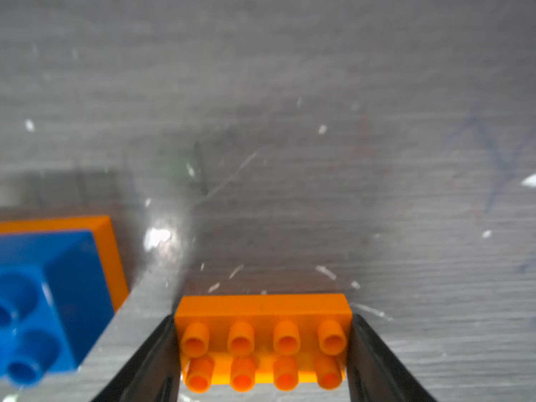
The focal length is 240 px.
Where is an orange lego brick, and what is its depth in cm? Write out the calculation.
Position in the image: (250, 340)
Endpoints: (179, 344), (347, 341)
Size in the image = √((347 − 179)² + (344 − 341)²) = 168 px
Real size ≈ 5.7 cm
Distance = focal length × real size / size in the image = 240 × 5.7 / 168 = 8.1 cm
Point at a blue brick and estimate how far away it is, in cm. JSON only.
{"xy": [27, 312], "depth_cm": 5.5}
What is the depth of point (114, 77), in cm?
6.9
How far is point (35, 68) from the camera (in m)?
0.07
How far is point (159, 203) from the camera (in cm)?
8.0
